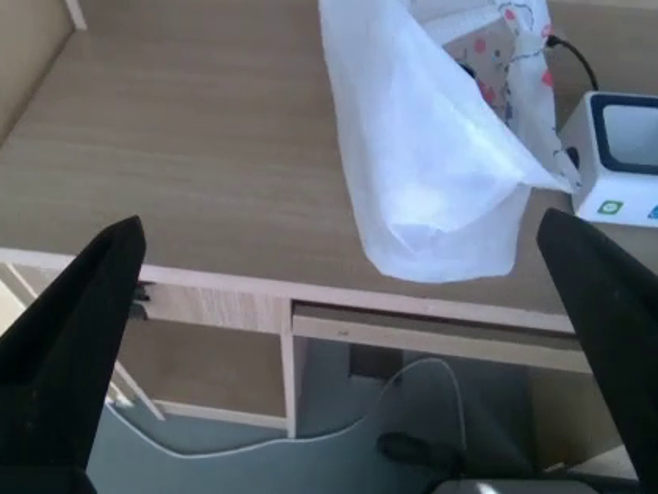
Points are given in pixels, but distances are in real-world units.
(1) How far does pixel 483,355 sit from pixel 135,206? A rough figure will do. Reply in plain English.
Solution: Measured point to point, pixel 135,206 and pixel 483,355 are 38 centimetres apart.
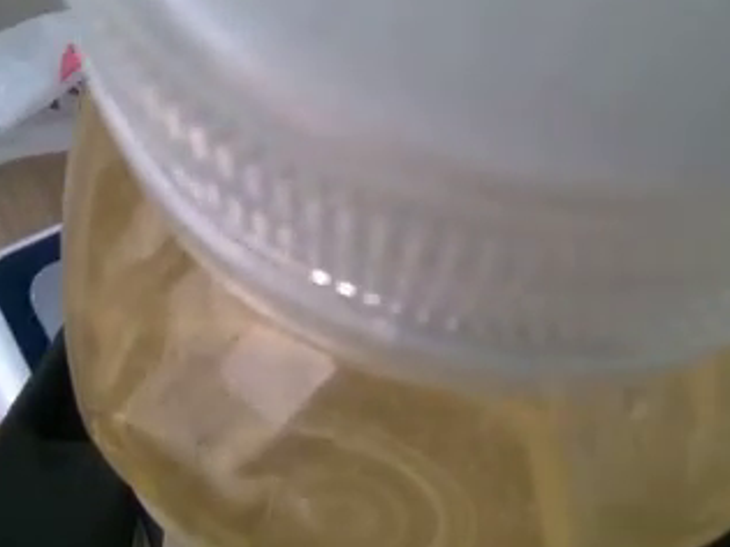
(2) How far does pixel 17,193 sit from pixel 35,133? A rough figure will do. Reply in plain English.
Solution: Measured point to point, pixel 35,133 and pixel 17,193 are 4 centimetres apart.
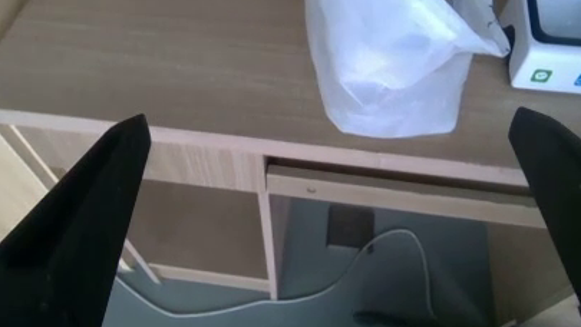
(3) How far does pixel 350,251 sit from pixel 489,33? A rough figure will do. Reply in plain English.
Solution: Measured point to point, pixel 489,33 and pixel 350,251 are 78 centimetres apart.
